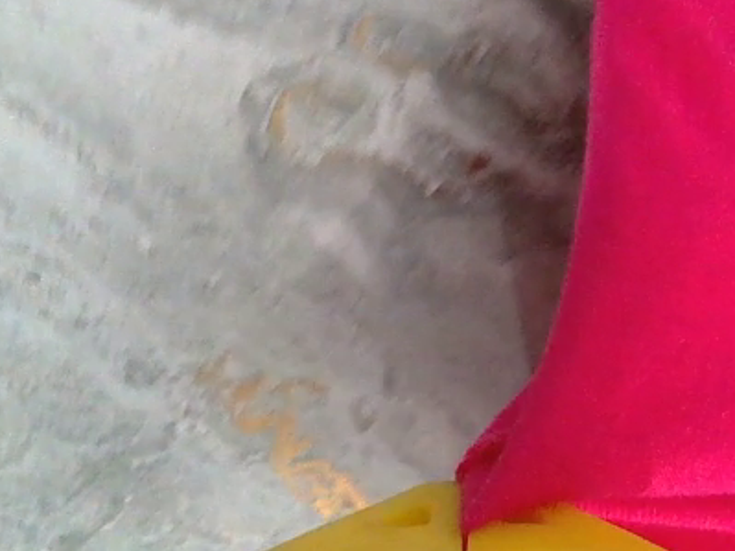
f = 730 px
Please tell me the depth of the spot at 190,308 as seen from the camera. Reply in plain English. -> About 15.3 cm from the camera.
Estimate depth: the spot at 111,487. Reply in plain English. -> It's roughly 15.3 cm from the lens.
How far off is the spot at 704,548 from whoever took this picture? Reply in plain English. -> It's roughly 16.6 cm from the lens.
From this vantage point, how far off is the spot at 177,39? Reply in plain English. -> Approximately 14.8 cm.
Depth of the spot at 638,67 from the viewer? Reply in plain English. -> About 15.9 cm.
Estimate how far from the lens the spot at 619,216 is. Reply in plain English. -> It's roughly 16.0 cm from the lens.
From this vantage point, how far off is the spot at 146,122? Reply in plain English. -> 14.8 cm from the camera.
